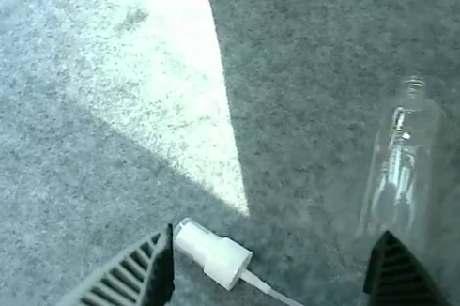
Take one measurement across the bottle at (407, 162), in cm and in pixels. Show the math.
Physical size ≈ 3.2 cm
Edge pixels: (373, 156), (433, 167)
Size in the image = √((433 - 373)² + (167 - 156)²) = 61 px
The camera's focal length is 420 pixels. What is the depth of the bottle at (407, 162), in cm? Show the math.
Depth = focal length × physical size / size in the image = 420 × 3.2 / 61 = 22.0 cm
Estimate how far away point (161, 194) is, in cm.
22.2
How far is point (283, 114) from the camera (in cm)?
23.7
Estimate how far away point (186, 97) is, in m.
0.240
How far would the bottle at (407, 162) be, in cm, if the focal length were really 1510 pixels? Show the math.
Depth = focal length × physical size / size in the image = 1510 × 3.2 / 61 = 79.2 cm
